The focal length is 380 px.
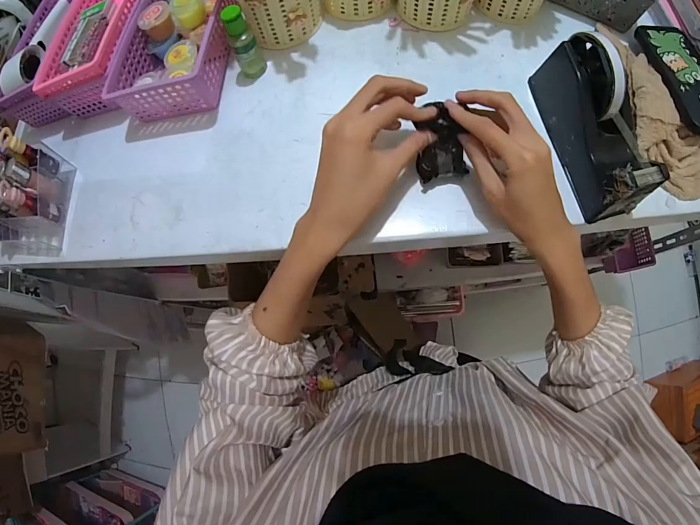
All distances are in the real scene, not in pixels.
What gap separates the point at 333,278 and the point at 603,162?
45.0 centimetres

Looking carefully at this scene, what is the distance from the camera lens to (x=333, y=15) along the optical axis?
35.0 centimetres

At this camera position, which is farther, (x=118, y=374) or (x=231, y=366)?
(x=118, y=374)

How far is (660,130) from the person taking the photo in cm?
26.9

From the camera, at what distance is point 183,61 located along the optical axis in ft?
1.060

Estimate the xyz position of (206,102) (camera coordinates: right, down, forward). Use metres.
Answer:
(-0.149, -0.151, 0.338)

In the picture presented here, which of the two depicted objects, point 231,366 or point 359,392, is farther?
point 359,392

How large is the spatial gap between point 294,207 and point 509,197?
0.577 ft

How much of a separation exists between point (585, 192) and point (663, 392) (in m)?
1.374

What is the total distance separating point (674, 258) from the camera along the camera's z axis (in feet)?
4.045

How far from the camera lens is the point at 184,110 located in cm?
33.6

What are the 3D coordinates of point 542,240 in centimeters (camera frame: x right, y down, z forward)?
(14.3, -1.5, 26.1)

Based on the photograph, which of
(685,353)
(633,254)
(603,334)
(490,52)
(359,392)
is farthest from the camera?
(685,353)

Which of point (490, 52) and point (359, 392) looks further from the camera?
point (359, 392)

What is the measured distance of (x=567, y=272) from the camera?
0.269 metres

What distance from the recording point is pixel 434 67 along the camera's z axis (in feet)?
1.091

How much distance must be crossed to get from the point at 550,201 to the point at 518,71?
0.561 ft

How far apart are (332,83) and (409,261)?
46.1 cm

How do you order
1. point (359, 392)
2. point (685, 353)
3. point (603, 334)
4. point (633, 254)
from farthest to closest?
point (685, 353) > point (633, 254) > point (359, 392) > point (603, 334)

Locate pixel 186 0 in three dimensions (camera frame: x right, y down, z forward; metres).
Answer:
(-0.185, -0.254, 0.298)

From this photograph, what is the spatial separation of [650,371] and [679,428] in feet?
1.104

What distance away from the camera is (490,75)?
0.325 meters

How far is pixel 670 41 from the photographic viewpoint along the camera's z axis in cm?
26.8
